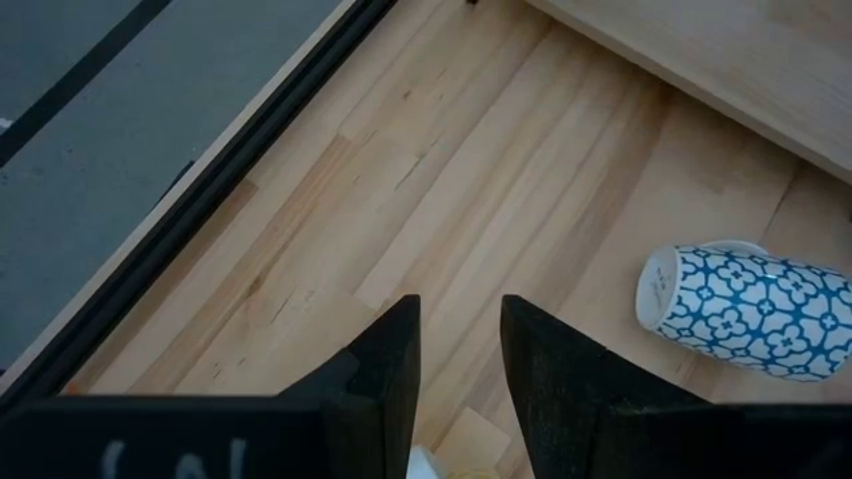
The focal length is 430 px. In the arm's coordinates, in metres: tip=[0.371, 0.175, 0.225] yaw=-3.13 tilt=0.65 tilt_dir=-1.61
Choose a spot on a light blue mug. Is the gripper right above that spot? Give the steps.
Light blue mug: at (752, 306)
Going straight down, the gripper lands at: (432, 359)
Offset right in the image ≈ 0.200 m
Offset up in the image ≈ 0.027 m
Image right, in the arm's axes = (cos(yaw), sin(yaw)) = (cos(-3.13), sin(-3.13)) = (-1.000, -0.012)
Image up, in the arm's axes = (-sin(yaw), cos(yaw)) = (0.012, -1.000)
Move = offset right × image right + offset up × image up = 0.200 × (-1.000, -0.012) + 0.027 × (0.012, -1.000) = (-0.200, -0.029) m
Goal = tip + move = (0.371, 0.175) + (-0.200, -0.029) = (0.171, 0.146) m
Distance to move = √((-0.200)² + (-0.029)²) = 0.202 m
Lined up (within 0.02 m)? 0.202 ≥ 0.02, so no
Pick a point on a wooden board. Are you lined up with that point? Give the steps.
Wooden board: at (755, 55)
Going straight down, the gripper lands at: (432, 359)
Offset right in the image ≈ 0.266 m
Offset up in the image ≈ 0.238 m
Image right, in the arm's axes = (cos(yaw), sin(yaw)) = (cos(-3.13), sin(-3.13)) = (-1.000, -0.012)
Image up, in the arm's axes = (-sin(yaw), cos(yaw)) = (0.012, -1.000)
Move = offset right × image right + offset up × image up = 0.266 × (-1.000, -0.012) + 0.238 × (0.012, -1.000) = (-0.263, -0.241) m
Goal = tip + move = (0.371, 0.175) + (-0.263, -0.241) = (0.108, -0.066) m
Distance to move = √((-0.263)² + (-0.241)²) = 0.357 m
Lined up (within 0.02 m)? 0.357 ≥ 0.02, so no
